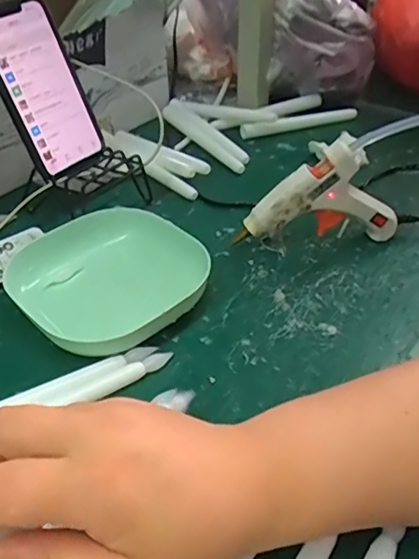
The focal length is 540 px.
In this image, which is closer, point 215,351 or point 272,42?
point 215,351

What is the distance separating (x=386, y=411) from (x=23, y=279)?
11.54 inches

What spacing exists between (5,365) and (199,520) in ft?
0.751

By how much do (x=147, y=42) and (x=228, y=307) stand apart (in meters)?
0.381

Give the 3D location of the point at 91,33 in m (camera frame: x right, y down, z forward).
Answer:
(-0.124, -0.257, 0.555)

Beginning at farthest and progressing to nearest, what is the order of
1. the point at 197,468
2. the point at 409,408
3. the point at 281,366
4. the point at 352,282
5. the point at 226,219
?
the point at 226,219
the point at 352,282
the point at 281,366
the point at 409,408
the point at 197,468

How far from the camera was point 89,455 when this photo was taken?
0.656 ft

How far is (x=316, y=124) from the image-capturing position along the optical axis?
0.633 meters

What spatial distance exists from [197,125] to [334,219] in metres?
0.249

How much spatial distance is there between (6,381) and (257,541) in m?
0.222

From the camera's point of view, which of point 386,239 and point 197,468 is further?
point 386,239

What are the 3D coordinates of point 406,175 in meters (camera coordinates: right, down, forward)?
(0.209, -0.111, 0.577)

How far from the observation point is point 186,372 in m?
0.378

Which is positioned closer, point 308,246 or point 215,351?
point 215,351

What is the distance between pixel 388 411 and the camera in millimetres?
250

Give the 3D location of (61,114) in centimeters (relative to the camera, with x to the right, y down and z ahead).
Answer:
(-13.7, -15.2, 49.1)

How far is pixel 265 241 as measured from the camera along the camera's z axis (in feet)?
1.594

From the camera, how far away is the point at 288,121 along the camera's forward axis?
623 millimetres

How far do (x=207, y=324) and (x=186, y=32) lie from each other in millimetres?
531

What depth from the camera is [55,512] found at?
7.53 inches

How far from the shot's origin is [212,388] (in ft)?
1.198

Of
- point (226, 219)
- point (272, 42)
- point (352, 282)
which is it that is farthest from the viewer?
point (272, 42)

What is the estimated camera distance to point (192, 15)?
718mm
